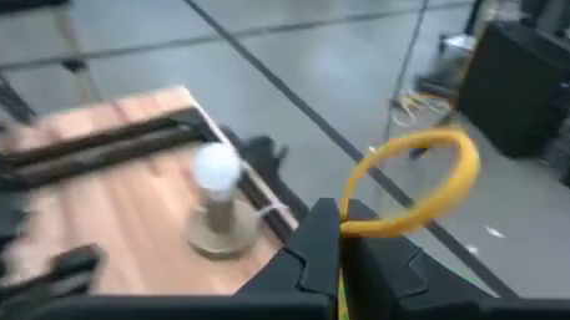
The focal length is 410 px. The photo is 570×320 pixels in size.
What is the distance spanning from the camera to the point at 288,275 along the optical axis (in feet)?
0.215

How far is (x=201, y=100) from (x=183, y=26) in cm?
102.3

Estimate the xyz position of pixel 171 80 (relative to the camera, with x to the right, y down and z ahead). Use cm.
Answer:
(-67.6, -48.0, 245.2)

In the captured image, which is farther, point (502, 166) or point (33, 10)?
point (502, 166)

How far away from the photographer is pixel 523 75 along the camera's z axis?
6.466ft

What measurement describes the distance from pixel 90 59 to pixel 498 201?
8.094 feet

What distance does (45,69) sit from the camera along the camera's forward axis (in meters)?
2.392

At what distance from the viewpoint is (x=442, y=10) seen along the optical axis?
396.7 centimetres

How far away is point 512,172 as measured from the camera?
2.089 meters

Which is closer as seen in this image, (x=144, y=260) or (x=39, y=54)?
(x=144, y=260)

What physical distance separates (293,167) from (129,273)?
1454 mm

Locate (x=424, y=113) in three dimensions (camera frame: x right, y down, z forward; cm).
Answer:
(86.0, -28.3, 243.5)

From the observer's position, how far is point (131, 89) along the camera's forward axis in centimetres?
233.5

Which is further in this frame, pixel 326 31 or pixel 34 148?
pixel 326 31

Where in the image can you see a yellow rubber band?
(417,183)

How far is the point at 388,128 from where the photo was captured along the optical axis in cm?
227.8

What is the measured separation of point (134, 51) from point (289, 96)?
1.095 meters

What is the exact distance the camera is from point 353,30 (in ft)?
11.007
